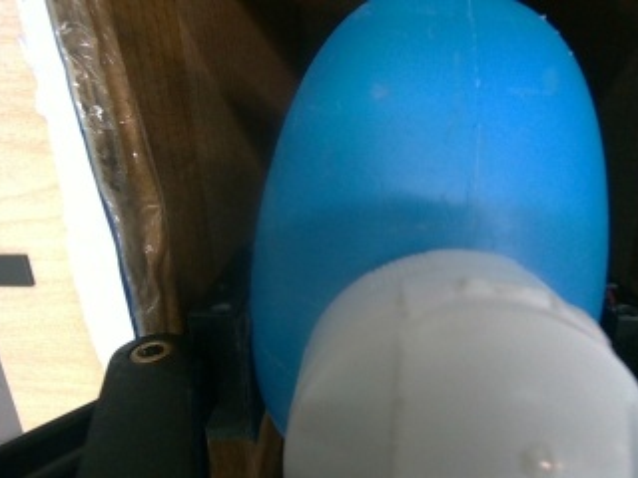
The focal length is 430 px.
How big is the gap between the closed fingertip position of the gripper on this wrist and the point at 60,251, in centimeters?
24.5

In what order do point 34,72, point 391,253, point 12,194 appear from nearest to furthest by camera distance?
point 391,253, point 34,72, point 12,194

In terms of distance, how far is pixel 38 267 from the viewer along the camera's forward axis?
285 millimetres

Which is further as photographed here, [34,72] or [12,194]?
[12,194]

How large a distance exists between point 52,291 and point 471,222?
0.291m

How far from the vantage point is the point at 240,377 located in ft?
0.299

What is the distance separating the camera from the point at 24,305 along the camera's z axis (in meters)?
0.297

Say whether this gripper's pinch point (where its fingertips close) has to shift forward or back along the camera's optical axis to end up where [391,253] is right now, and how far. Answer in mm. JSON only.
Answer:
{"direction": "back", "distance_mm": 33}

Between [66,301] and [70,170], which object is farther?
[66,301]

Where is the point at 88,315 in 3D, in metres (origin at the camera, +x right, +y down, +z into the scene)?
(-0.138, 0.047, 0.275)

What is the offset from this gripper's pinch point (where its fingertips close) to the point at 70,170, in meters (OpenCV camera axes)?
(-0.154, -0.045, 0.136)

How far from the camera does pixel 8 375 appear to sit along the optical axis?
317mm

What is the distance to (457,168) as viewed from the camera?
0.250ft

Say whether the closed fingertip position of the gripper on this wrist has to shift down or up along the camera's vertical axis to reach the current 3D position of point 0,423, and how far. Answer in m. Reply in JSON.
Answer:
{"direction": "down", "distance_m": 0.126}

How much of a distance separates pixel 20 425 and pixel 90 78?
1.197 ft

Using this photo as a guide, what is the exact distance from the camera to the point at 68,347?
11.90 inches

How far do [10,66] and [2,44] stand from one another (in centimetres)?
1.1

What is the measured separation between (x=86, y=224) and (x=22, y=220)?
5.1cm

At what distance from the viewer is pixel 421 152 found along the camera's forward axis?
76 mm

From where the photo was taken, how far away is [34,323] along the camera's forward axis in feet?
0.985

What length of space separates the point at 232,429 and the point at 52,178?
23.1 centimetres

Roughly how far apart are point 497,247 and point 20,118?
274 millimetres

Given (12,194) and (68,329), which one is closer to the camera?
(12,194)

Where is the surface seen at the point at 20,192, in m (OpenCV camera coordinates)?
(-0.174, -0.028, 0.270)

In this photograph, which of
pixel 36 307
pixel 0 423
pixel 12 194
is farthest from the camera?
pixel 0 423

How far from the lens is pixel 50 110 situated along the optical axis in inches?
9.35

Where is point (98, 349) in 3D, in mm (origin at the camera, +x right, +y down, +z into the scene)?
(-137, 70, 285)
